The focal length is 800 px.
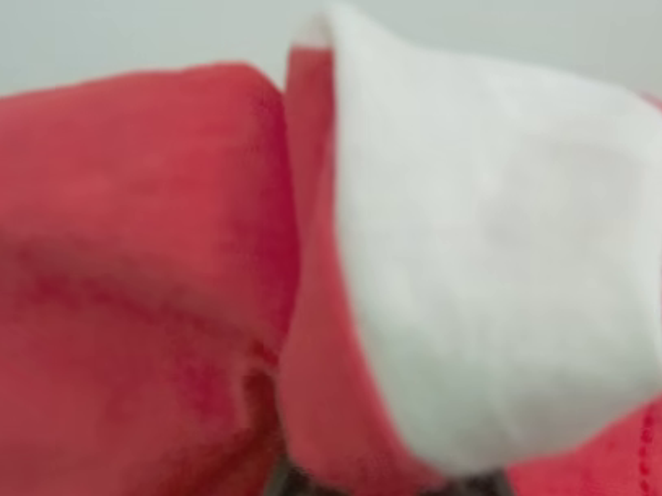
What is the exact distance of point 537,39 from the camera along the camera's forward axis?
762 mm

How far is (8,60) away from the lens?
56.5cm

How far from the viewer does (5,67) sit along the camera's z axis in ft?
1.85

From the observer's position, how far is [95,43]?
0.58m
